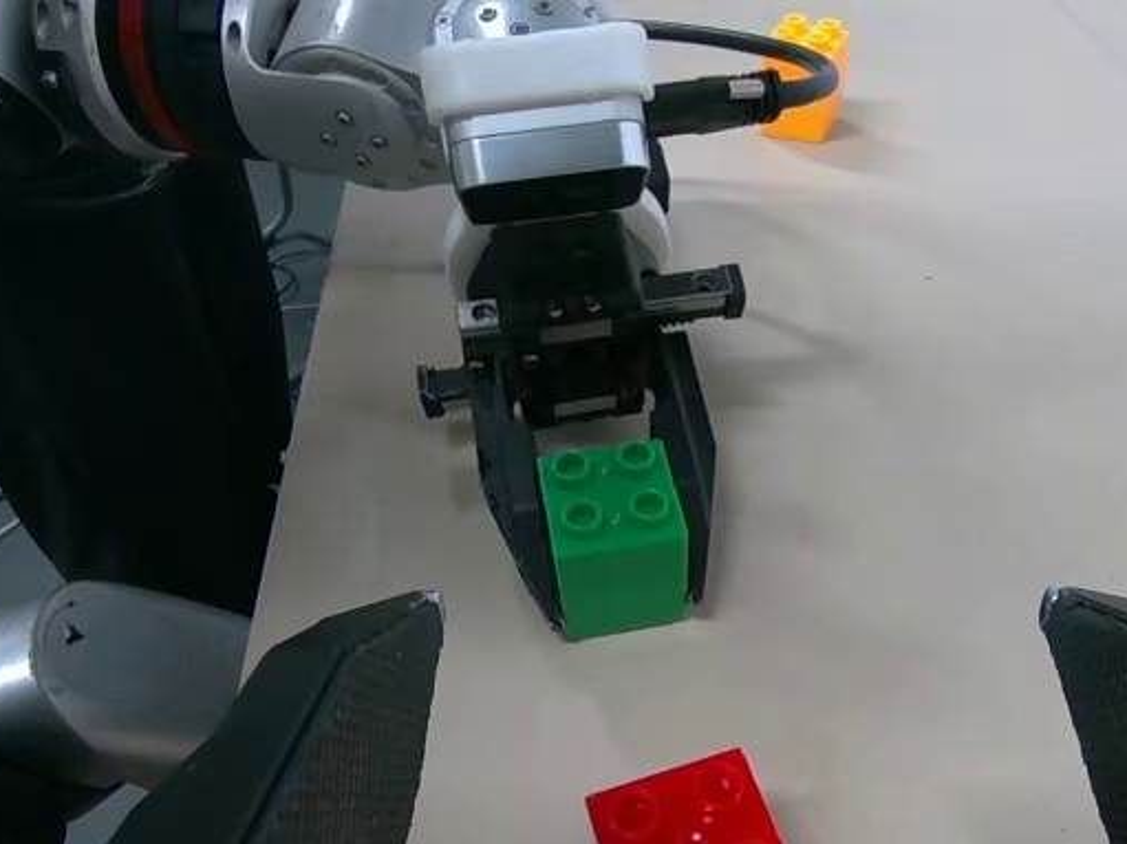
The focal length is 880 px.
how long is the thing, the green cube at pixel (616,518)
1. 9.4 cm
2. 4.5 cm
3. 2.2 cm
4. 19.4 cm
2
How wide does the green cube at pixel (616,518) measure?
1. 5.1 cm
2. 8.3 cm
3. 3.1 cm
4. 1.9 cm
3
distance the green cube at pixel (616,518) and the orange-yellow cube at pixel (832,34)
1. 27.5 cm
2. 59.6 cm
1
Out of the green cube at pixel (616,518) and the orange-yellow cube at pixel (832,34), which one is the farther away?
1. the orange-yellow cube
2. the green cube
1
